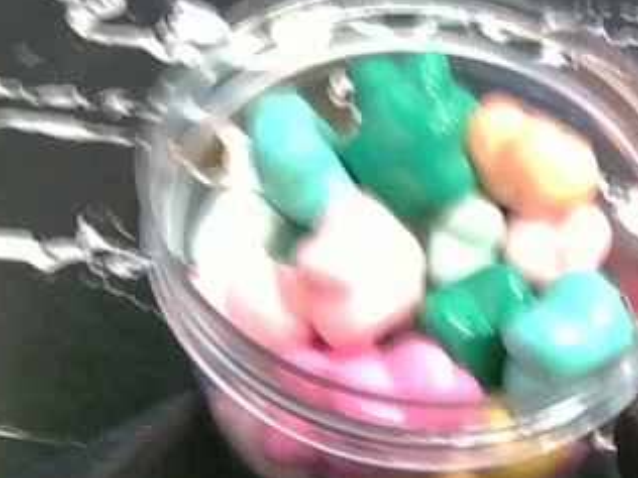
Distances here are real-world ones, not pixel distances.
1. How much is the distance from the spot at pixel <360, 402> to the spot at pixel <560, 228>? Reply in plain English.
As the crow flies, the spot at pixel <360, 402> to the spot at pixel <560, 228> is 0.045 meters.
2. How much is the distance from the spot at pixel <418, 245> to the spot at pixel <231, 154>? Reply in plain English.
As the crow flies, the spot at pixel <418, 245> to the spot at pixel <231, 154> is 0.036 meters.
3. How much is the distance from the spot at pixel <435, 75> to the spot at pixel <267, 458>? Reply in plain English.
As the crow flies, the spot at pixel <435, 75> to the spot at pixel <267, 458> is 0.067 meters.
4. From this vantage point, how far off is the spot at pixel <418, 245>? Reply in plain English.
The depth of the spot at pixel <418, 245> is 0.126 meters.
